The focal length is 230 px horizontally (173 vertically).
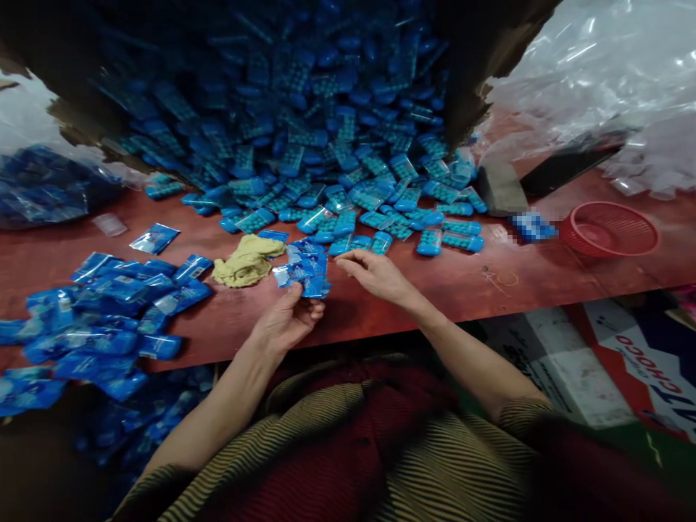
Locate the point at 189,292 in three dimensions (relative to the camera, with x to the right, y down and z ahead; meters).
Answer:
(-0.247, 0.065, 0.349)

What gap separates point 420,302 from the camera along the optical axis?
0.27 meters

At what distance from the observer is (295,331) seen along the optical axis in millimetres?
283

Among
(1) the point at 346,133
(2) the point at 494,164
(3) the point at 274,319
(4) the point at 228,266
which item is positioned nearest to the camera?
(3) the point at 274,319

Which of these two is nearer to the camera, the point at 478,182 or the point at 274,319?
the point at 274,319

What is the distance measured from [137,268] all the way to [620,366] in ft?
4.08

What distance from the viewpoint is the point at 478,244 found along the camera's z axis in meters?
0.41

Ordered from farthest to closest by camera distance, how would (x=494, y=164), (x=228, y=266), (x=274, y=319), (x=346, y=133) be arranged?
(x=494, y=164) → (x=346, y=133) → (x=228, y=266) → (x=274, y=319)

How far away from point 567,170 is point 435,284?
37.3 centimetres

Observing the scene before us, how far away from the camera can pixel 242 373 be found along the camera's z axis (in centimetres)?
25.3

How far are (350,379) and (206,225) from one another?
0.43m

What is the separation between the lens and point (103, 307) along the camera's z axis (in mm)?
317

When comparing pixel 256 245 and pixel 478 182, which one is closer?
pixel 256 245

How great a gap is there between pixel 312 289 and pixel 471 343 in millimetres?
202

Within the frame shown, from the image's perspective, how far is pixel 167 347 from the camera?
1.042 ft

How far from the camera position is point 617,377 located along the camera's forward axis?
70.3cm

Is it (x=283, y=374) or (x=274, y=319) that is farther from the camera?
(x=283, y=374)

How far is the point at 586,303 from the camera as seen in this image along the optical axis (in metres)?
0.71

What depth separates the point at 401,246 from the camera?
0.41 meters

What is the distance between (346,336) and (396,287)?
0.15 metres

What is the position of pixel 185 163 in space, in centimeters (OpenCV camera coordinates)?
(-28.6, -22.5, 39.7)

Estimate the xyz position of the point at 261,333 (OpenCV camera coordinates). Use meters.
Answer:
(-0.102, 0.113, 0.266)

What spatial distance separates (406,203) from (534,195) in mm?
267
